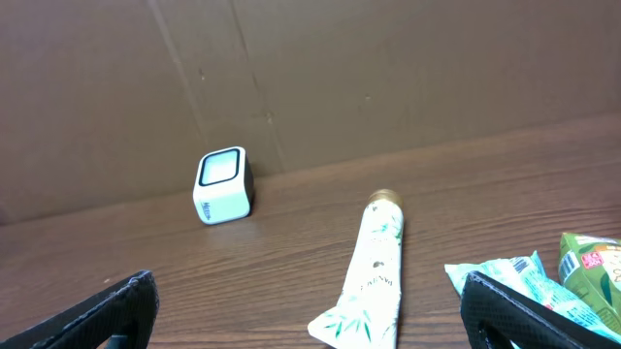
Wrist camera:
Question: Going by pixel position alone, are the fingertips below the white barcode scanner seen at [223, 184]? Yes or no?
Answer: Yes.

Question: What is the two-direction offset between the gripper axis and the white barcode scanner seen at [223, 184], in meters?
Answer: The sideways and vertical offset from the gripper's axis to the white barcode scanner seen at [223, 184] is 0.142m to the left and 0.162m down.

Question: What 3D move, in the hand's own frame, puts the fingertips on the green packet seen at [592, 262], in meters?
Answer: Measured from the fingertips in the end effector's frame, the green packet seen at [592, 262] lies 0.218m to the right, 0.090m down and 0.119m forward.

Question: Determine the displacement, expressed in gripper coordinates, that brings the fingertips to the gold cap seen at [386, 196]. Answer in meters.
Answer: In the gripper's frame, the offset from the fingertips to the gold cap seen at [386, 196] is 0.097m to the right, 0.120m down and 0.277m forward.

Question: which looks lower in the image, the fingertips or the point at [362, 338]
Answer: The point at [362, 338] is lower in the image.

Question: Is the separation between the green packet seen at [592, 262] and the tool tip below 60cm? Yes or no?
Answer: Yes.

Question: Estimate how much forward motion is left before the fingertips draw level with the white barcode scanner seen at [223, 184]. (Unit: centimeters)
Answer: The approach depth from the fingertips to the white barcode scanner seen at [223, 184] is about 39.3cm.

